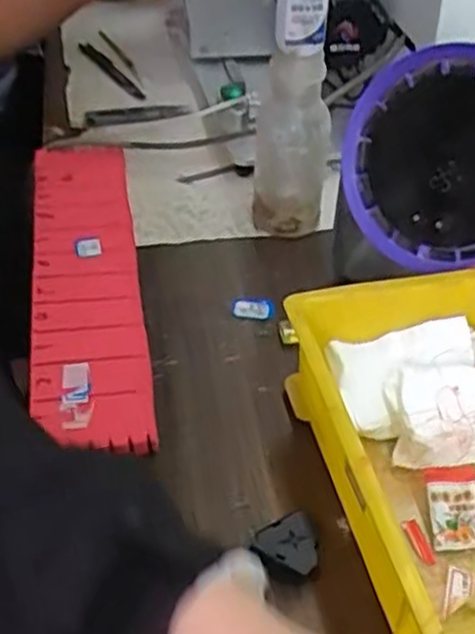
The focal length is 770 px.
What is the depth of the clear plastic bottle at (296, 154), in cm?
61.7
